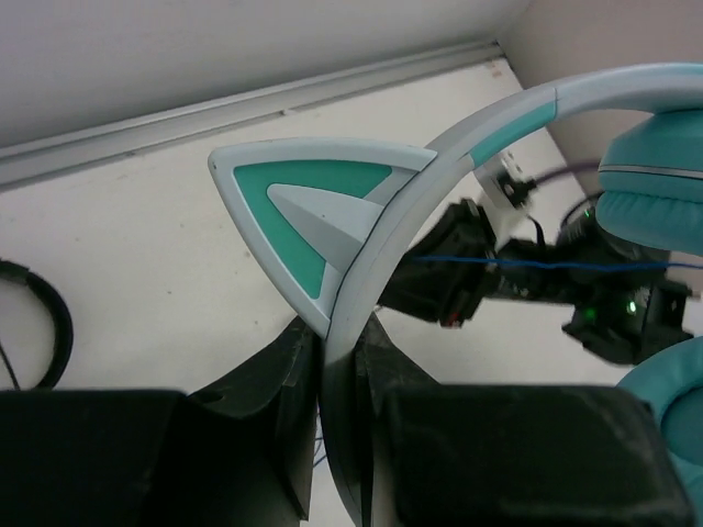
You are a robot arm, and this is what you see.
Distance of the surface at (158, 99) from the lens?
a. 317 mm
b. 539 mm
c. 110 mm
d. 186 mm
b
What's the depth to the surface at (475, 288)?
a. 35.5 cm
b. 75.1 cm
a
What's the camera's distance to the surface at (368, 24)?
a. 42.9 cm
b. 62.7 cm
b
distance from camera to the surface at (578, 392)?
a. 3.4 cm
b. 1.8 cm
a
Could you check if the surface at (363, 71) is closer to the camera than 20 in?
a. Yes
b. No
b
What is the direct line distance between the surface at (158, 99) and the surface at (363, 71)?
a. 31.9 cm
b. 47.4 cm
a
